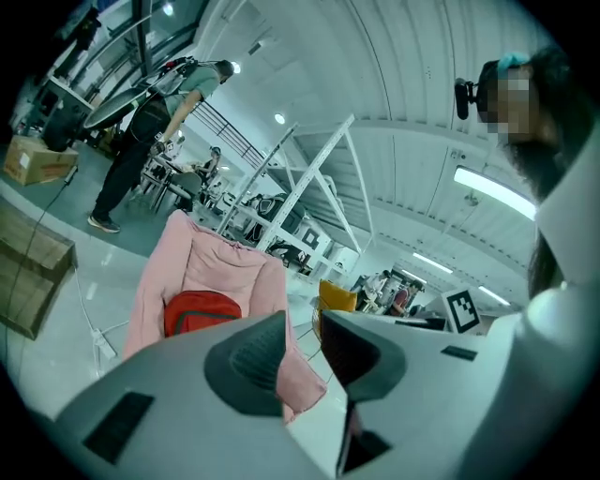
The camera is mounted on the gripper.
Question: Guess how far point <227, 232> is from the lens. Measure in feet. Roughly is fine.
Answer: 10

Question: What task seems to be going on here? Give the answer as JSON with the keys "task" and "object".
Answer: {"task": "possibly reaching toward a bag on a chair with a gripper", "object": "red bag"}

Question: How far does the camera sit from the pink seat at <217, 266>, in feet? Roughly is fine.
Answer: 2

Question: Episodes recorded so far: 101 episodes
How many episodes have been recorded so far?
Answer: 101 episodes

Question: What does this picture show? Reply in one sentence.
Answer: A wide-angle gripper camera looks across a large indoor workspace with a red bag on a pink-covered chair, cardboard boxes on the left, and people nearby.

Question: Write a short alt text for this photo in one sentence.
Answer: A fisheye view past gripper jaws toward a pink-covered chair holding a red bag in a workshop.

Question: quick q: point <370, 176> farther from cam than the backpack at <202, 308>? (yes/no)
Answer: Yes.

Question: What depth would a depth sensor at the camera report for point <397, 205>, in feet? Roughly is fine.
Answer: 9

